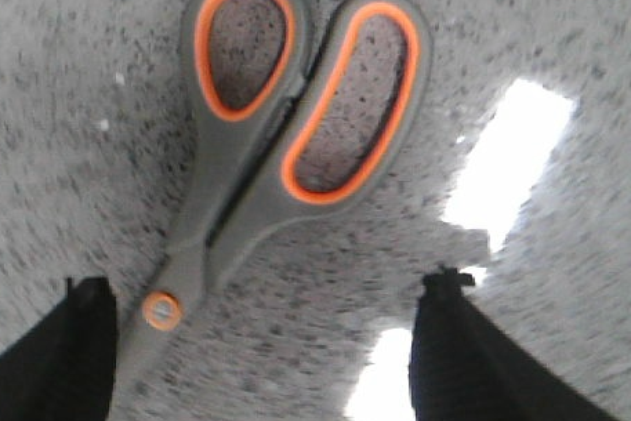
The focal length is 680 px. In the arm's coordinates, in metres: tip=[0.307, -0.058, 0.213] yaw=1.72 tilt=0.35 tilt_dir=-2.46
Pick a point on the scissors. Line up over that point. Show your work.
Scissors: at (246, 191)
Where the gripper would land: (315, 223)
Offset right in the picture ≈ -0.021 m
Offset up in the picture ≈ 0.011 m
Picture right, in the arm's axes = (cos(yaw), sin(yaw)) = (cos(1.72), sin(1.72)) = (-0.149, 0.989)
Picture up, in the arm's axes = (-sin(yaw), cos(yaw)) = (-0.989, -0.149)
Move = offset right · picture right + offset up · picture up = -0.021 · (-0.149, 0.989) + 0.011 · (-0.989, -0.149) = (-0.008, -0.022) m
Target = tip + move = (0.307, -0.058) + (-0.008, -0.022) = (0.299, -0.080) m
Distance to move = √((-0.008)² + (-0.022)²) = 0.023 m
Lined up before the move (within 0.02 m)? 0.023 ≥ 0.02, so no
